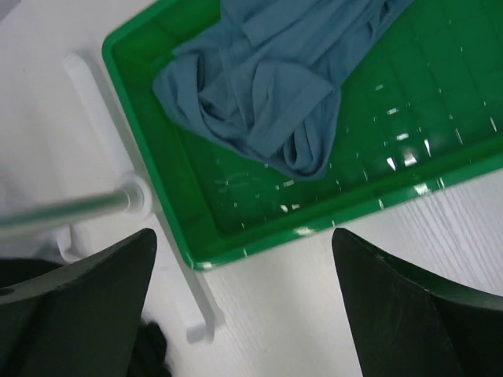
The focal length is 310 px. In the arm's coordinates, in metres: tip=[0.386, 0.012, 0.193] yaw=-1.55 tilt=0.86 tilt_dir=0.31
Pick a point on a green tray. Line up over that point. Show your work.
Green tray: at (420, 127)
Going straight down, the gripper lands at: (299, 201)
Error right in the image ≈ 0.109 m
Error up in the image ≈ 0.071 m
Image right, in the arm's axes = (cos(yaw), sin(yaw)) = (cos(-1.55), sin(-1.55)) = (0.021, -1.000)
Image up, in the arm's axes = (-sin(yaw), cos(yaw)) = (1.000, 0.021)
Move = error right × image right + error up × image up = 0.109 × (0.021, -1.000) + 0.071 × (1.000, 0.021) = (0.073, -0.108) m
Goal = tip + move = (0.386, 0.012) + (0.073, -0.108) = (0.459, -0.096) m
Distance to move = √(0.073² + (-0.108)²) = 0.130 m
Lined up to begin with (within 0.02 m)? 0.130 ≥ 0.02, so no
